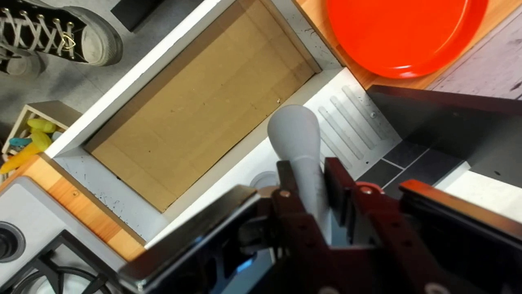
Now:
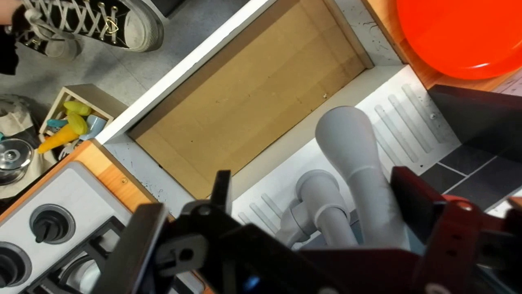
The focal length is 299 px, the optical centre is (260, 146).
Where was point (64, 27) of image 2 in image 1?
[19, 44]
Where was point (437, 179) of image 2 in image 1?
[380, 173]
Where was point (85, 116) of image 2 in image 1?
[49, 134]
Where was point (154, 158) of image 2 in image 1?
[111, 170]
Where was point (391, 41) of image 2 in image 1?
[329, 46]
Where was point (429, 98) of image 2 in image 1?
[368, 98]
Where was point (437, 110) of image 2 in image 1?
[377, 108]
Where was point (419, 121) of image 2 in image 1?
[361, 120]
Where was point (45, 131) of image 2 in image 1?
[8, 151]
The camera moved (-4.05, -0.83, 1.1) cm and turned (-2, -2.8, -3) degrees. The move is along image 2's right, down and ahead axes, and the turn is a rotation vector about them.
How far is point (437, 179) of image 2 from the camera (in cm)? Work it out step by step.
Match in image 1: (380, 173)
Lens distortion: small
Corrected for the turn = (380, 173) rotated by (2, 2.8, 3) degrees = (396, 170)
Disparity in x = 396 - 437 = -41 px
Pixels from centre = 396 - 260 = 136 px
Depth = (focal length · move right - pixels from centre · move ahead) / disparity = (299 · (-4.05) - 136 · 1.1) / (-41) = (-1210.95 - 149.6) / (-41) = -1360.55 / (-41) = 33.2 cm
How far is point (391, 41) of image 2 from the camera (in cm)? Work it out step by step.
Match in image 1: (329, 46)
Lens distortion: small
Corrected for the turn = (329, 46) rotated by (2, 2.8, 3) degrees = (351, 37)
Disparity in x = 351 - 391 = -40 px
Pixels from centre = 351 - 260 = 91 px
Depth = (focal length · move right - pixels from centre · move ahead) / disparity = (299 · (-4.05) - 91 · 1.1) / (-40) = (-1210.95 - 100.1) / (-40) = -1311.05 / (-40) = 32.8 cm
